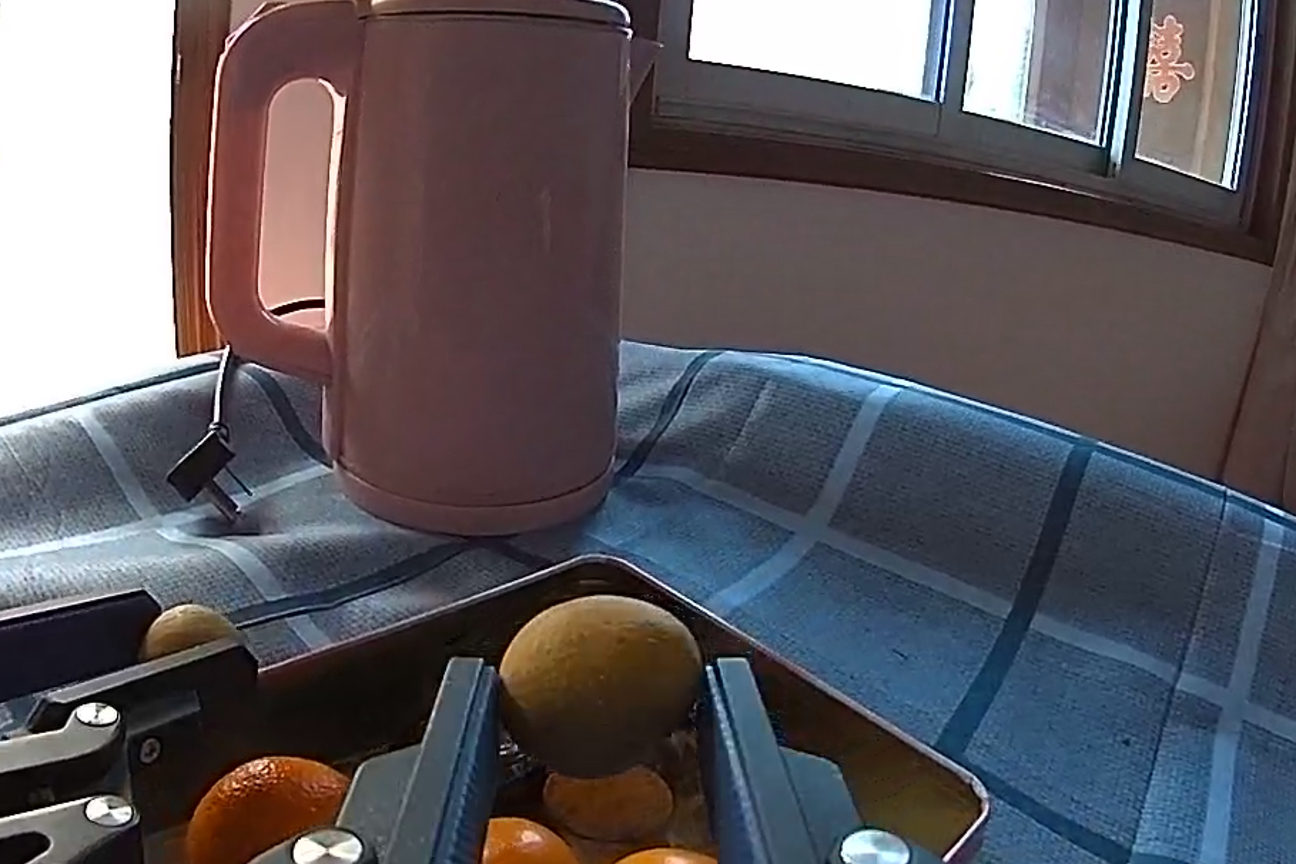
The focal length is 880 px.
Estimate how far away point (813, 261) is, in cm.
126.5
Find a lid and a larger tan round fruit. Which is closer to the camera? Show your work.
Lid: pixel (561, 7), depth ≈ 30.8 cm
Larger tan round fruit: pixel (599, 676), depth ≈ 11.0 cm
Compare the depths: 11.0 < 30.8
Answer: larger tan round fruit
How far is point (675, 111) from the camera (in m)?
1.147
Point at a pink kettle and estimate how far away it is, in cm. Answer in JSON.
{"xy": [465, 361], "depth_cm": 35.7}
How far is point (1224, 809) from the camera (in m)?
0.228
